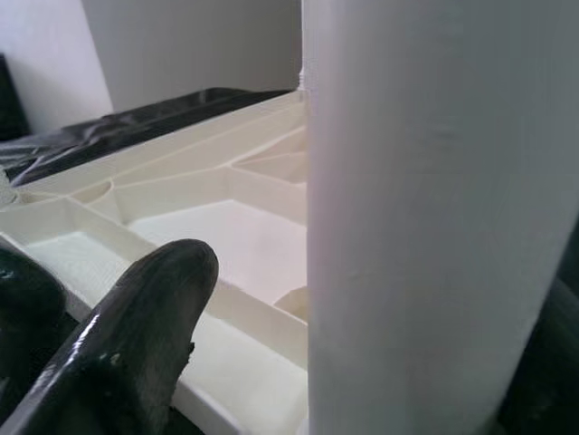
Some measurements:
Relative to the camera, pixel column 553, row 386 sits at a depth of 58 mm.
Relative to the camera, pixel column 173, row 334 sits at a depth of 70 mm.
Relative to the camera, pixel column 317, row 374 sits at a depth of 70 mm.
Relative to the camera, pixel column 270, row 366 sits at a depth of 131 mm.
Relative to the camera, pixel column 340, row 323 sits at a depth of 61 mm.
